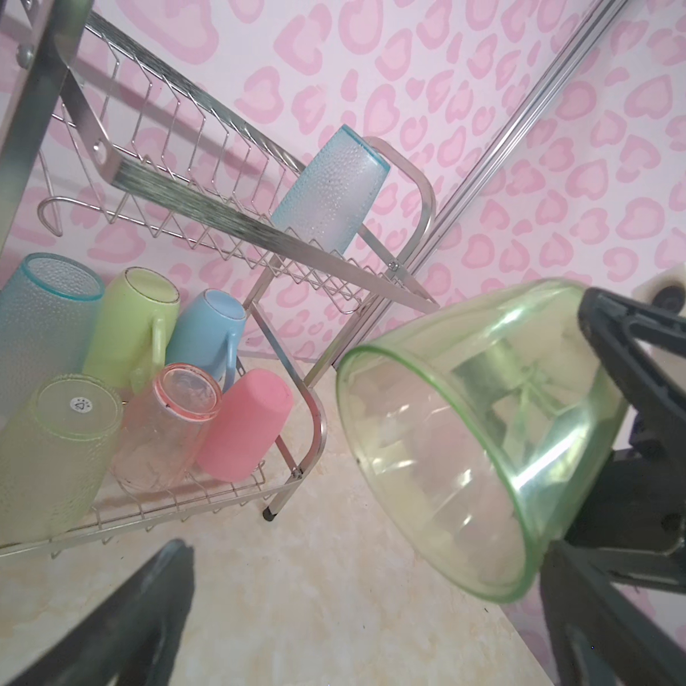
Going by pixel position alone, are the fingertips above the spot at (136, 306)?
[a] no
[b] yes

a

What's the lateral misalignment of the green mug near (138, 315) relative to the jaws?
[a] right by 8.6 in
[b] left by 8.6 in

b

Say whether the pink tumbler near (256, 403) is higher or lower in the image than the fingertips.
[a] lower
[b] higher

b

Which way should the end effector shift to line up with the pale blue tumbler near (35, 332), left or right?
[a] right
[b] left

b

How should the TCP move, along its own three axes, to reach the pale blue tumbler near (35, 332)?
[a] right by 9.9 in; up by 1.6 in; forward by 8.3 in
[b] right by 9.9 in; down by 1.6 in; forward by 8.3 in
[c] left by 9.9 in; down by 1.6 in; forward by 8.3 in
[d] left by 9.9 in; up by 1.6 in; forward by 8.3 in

c

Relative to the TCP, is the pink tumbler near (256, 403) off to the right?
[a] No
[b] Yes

a

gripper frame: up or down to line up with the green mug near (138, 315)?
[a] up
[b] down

b

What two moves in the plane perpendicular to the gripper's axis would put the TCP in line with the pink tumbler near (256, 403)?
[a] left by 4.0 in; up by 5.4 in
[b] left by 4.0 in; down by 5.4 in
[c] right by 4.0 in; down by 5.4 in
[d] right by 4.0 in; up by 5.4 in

b

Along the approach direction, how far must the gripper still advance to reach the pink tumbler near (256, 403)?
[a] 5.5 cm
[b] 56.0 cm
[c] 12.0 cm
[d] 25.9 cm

d

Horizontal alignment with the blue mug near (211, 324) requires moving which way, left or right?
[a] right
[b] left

b

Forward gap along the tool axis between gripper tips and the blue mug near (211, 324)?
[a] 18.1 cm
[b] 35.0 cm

b

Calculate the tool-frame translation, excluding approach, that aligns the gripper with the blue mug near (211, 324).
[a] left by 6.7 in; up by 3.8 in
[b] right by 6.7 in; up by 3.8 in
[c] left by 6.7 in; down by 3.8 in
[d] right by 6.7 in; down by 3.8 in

c

